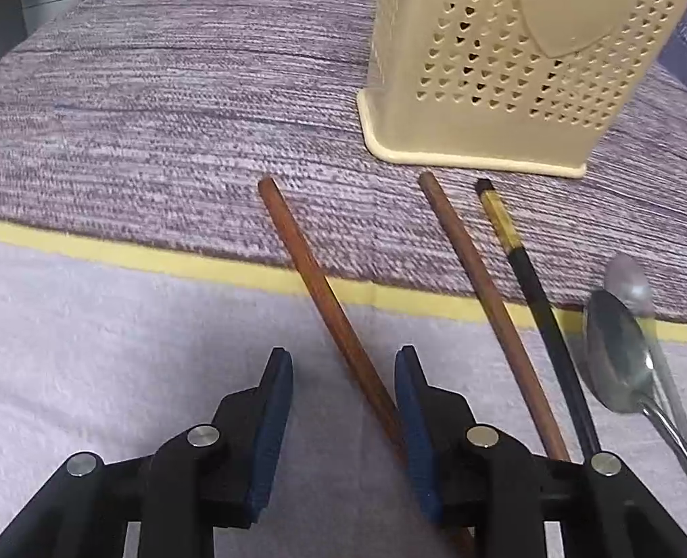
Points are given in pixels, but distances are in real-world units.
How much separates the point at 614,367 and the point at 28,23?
1.082 m

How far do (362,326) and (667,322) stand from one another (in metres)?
0.155

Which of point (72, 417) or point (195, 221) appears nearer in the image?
point (72, 417)

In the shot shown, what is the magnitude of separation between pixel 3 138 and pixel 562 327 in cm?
30.4

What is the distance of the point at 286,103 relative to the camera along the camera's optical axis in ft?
0.673

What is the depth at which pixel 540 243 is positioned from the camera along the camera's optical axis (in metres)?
0.174

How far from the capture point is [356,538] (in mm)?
104

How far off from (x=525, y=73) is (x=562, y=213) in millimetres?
75

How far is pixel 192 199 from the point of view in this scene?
0.532 feet

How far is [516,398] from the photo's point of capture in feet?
0.436

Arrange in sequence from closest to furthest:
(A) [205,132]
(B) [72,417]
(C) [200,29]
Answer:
(B) [72,417]
(A) [205,132]
(C) [200,29]

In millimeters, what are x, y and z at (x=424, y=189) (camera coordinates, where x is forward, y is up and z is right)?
(178, 39, 36)

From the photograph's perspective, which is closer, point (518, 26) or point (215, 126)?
point (518, 26)

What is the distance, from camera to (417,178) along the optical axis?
0.182m

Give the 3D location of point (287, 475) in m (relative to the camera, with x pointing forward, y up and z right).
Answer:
(0.112, -0.058, -0.017)

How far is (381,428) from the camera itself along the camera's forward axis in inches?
4.86

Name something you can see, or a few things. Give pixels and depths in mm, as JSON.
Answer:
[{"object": "chopstick", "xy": [323, 286], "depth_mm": 147}, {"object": "holder", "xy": [533, 22], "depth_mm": 125}]

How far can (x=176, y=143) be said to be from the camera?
0.178 meters
